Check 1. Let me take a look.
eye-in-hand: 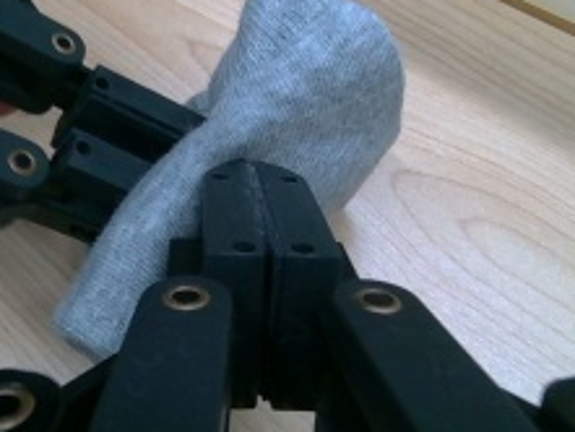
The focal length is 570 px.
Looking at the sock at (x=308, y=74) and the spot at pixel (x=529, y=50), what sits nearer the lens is the sock at (x=308, y=74).
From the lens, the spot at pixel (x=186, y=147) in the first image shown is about 9.3 centimeters away.
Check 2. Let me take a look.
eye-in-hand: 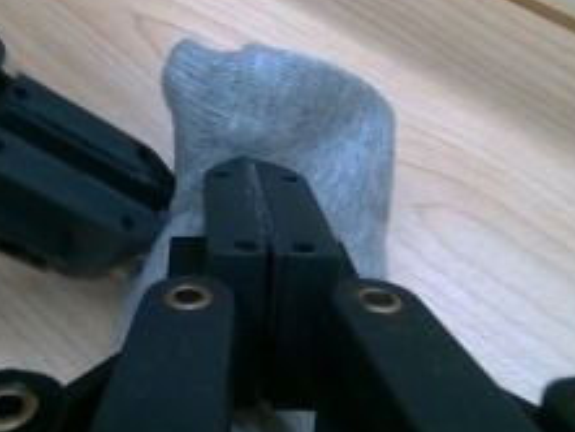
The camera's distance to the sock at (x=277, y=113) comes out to 9.0 centimeters.
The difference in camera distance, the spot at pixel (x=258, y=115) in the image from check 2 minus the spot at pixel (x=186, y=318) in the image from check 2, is 2.6 centimeters.
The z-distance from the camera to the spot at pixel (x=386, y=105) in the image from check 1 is 10.0 centimeters.
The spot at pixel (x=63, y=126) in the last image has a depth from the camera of 10.2 centimeters.
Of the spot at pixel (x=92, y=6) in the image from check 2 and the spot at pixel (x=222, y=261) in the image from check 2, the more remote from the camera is the spot at pixel (x=92, y=6) in the image from check 2.
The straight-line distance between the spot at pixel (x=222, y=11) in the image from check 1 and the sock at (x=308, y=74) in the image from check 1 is 10.8 centimeters.
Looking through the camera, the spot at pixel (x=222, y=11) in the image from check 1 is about 18.4 centimeters away.
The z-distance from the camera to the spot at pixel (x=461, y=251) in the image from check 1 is 15.0 centimeters.
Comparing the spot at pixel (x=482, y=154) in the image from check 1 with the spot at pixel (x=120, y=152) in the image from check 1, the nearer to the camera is the spot at pixel (x=120, y=152) in the image from check 1.
